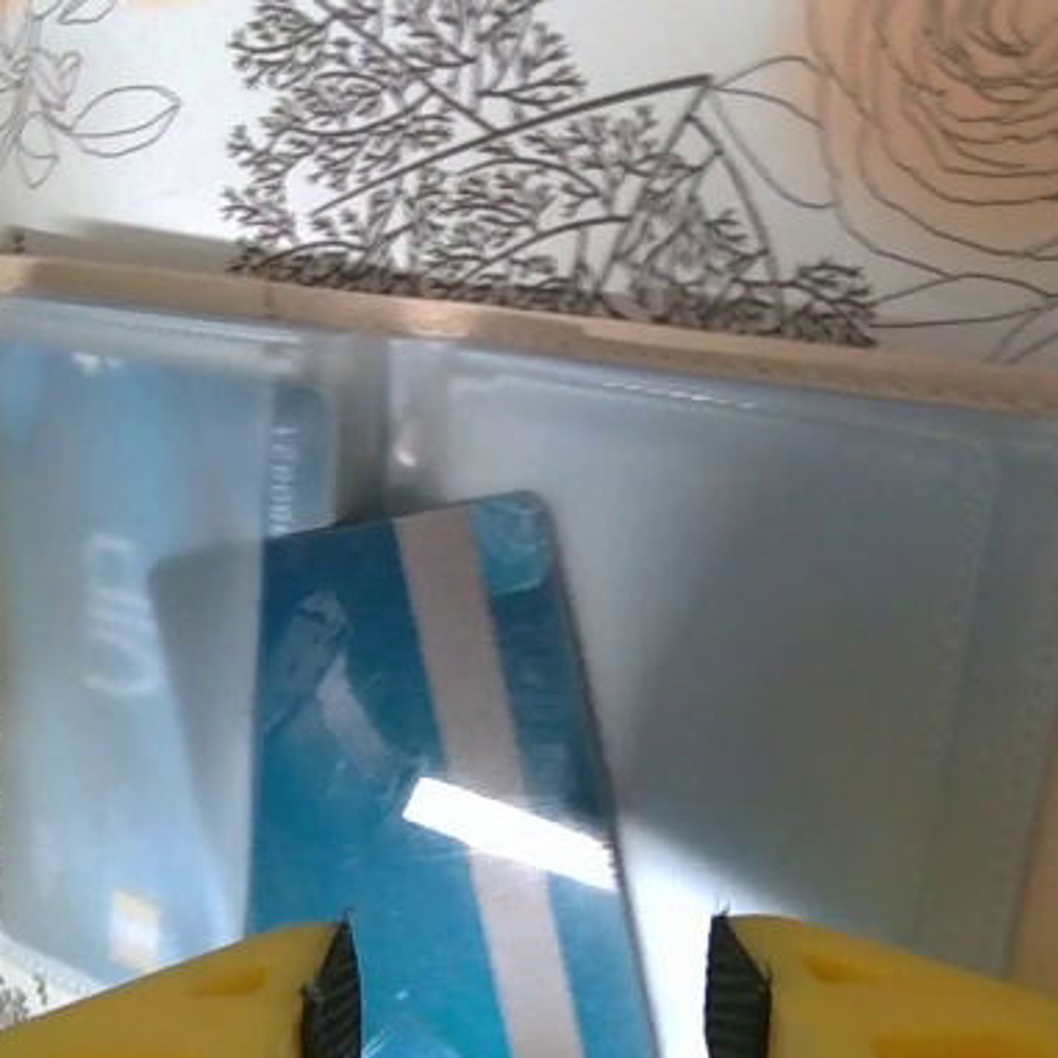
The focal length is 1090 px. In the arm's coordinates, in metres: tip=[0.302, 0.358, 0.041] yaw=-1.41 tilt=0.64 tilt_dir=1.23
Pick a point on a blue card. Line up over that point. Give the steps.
Blue card: at (431, 784)
Going straight down, the gripper lands at: (651, 872)
Gap right in the picture ≈ -0.023 m
Gap up in the picture ≈ 0.008 m
Picture right, in the arm's axes = (cos(yaw), sin(yaw)) = (cos(-1.41), sin(-1.41)) = (0.160, -0.987)
Picture up, in the arm's axes = (-sin(yaw), cos(yaw)) = (0.987, 0.160)
Move = gap right × picture right + gap up × picture up = -0.023 × (0.160, -0.987) + 0.008 × (0.987, 0.160) = (0.004, 0.024) m
New position = tip + move = (0.302, 0.358) + (0.004, 0.024) = (0.306, 0.382) m
Length of the move = √(0.004² + 0.024²) = 0.024 m
Already lined up (within 0.02 m)? 0.024 ≥ 0.02, so no
